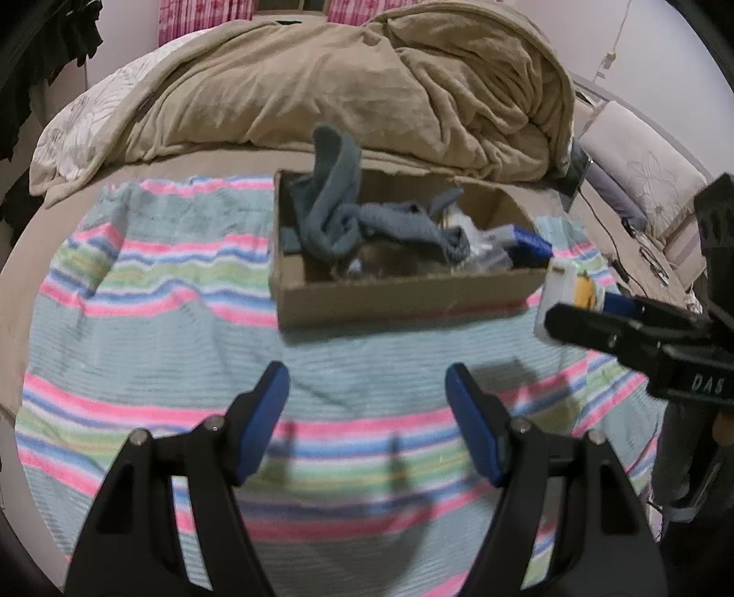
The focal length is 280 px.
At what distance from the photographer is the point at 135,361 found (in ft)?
0.525

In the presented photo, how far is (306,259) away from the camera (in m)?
0.244

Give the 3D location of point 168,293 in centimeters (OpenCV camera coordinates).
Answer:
(-16.5, -0.4, 19.3)

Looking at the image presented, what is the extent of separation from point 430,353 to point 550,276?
4.64 inches

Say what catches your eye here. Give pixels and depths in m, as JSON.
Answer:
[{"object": "box", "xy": [399, 294], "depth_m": 0.190}, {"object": "towel", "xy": [152, 276], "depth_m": 0.212}, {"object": "pack", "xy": [562, 294], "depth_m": 0.116}]

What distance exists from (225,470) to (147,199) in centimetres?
31.7

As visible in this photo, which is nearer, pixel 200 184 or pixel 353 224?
pixel 353 224

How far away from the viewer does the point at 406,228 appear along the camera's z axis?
0.180m

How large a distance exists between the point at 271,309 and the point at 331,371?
2.73 inches

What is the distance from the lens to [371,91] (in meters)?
0.362

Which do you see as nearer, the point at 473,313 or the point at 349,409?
the point at 349,409

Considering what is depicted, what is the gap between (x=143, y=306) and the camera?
193 millimetres

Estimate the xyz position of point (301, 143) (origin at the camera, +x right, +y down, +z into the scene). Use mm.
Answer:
(-105, -252, 403)

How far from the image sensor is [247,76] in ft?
1.040

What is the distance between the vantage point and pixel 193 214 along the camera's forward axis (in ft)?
0.846

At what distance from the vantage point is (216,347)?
0.164 metres

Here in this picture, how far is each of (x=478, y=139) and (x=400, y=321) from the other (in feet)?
1.434

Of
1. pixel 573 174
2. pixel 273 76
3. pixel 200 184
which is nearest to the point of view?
pixel 200 184
